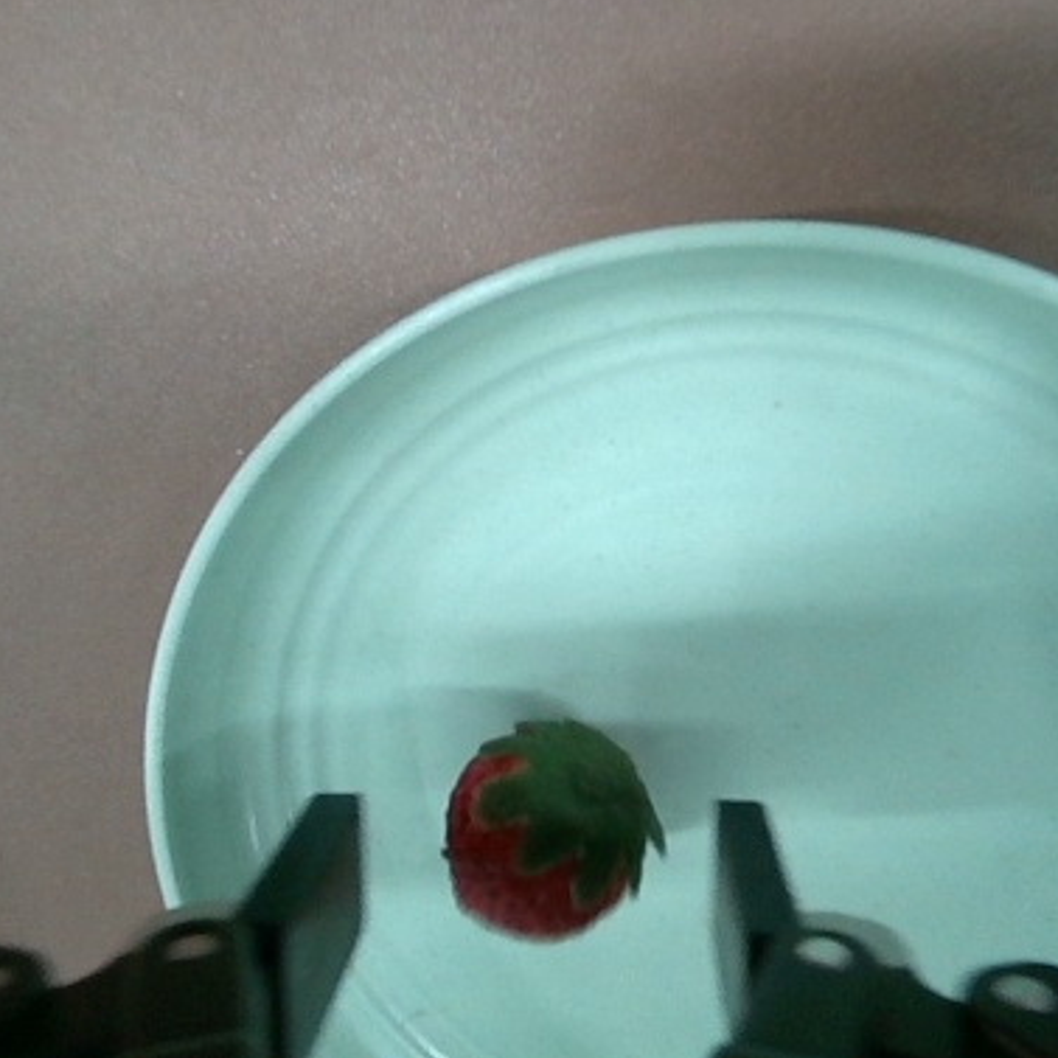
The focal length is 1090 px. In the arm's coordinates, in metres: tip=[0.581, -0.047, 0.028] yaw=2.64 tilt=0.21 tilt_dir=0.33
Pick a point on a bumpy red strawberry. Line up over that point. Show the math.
Bumpy red strawberry: at (548, 815)
Spot straight below the gripper: (548, 854)
Gap right in the image ≈ 0.000 m
Gap up in the image ≈ 0.004 m
Image right, in the arm's axes = (cos(yaw), sin(yaw)) = (cos(2.64), sin(2.64)) = (-0.877, 0.481)
Image up, in the arm's axes = (-sin(yaw), cos(yaw)) = (-0.481, -0.877)
Move = gap right × image right + gap up × image up = 0.000 × (-0.877, 0.481) + 0.004 × (-0.481, -0.877) = (-0.002, -0.004) m
New position = tip + move = (0.581, -0.047) + (-0.002, -0.004) = (0.579, -0.051) m
Distance to move = √((-0.002)² + (-0.004)²) = 0.004 m
Lined up before moving (within 0.02 m)? 0.004 < 0.02, so yes
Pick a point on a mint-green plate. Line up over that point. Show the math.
Mint-green plate: at (910, 548)
Spot straight below the gripper: (548, 854)
Gap right in the image ≈ 0.057 m
Gap up in the image ≈ 0.046 m
Image right, in the arm's axes = (cos(yaw), sin(yaw)) = (cos(2.64), sin(2.64)) = (-0.877, 0.481)
Image up, in the arm's axes = (-sin(yaw), cos(yaw)) = (-0.481, -0.877)
Move = gap right × image right + gap up × image up = 0.057 × (-0.877, 0.481) + 0.046 × (-0.481, -0.877) = (-0.072, -0.013) m
New position = tip + move = (0.581, -0.047) + (-0.072, -0.013) = (0.509, -0.060) m
Distance to move = √((-0.072)² + (-0.013)²) = 0.073 m
Lined up before moving (within 0.02 m)? 0.073 ≥ 0.02, so no
